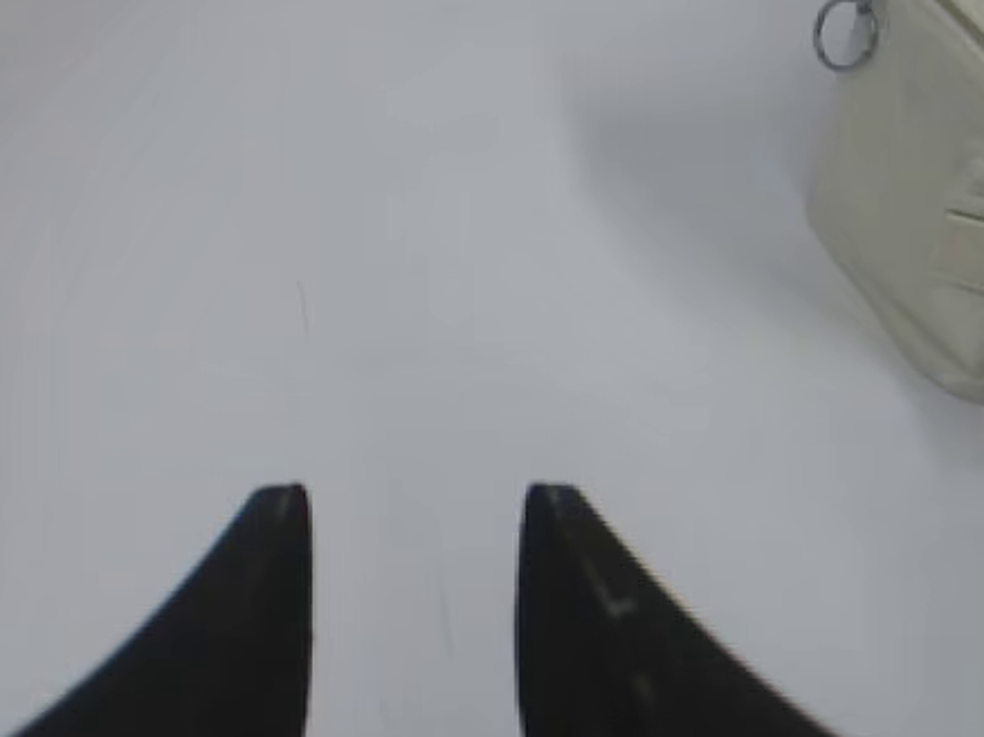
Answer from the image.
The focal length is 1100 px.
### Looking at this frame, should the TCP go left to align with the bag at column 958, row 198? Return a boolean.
False

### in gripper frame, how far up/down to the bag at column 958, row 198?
Down 3.9cm

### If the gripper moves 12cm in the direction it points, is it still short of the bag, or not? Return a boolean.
True

